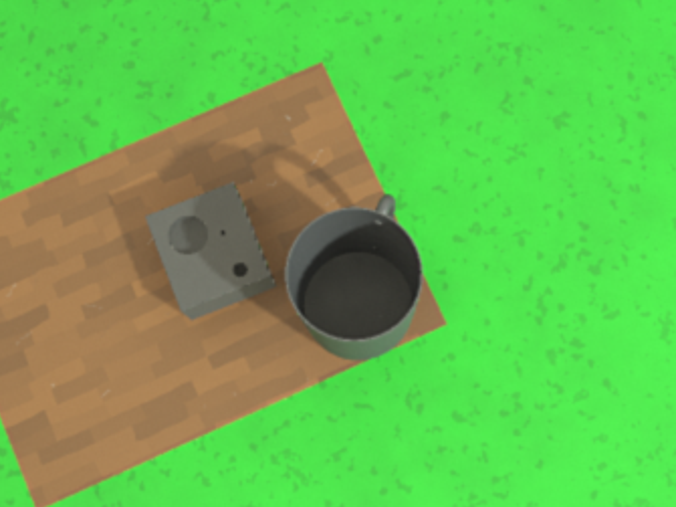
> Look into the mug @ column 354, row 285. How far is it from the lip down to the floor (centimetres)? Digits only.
11.5
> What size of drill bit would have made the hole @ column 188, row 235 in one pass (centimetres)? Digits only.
3.2
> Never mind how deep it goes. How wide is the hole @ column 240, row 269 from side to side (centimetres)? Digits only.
1.2
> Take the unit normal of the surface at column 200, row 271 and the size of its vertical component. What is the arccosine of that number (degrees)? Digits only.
0
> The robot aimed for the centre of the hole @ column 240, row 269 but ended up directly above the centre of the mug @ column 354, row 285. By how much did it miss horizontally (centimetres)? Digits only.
9.5
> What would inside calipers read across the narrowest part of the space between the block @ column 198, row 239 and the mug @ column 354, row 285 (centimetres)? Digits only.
2.3
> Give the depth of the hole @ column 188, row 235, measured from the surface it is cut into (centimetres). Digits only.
0.8
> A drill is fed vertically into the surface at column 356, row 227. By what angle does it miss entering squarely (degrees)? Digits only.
89
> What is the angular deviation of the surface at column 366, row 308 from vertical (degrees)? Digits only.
90
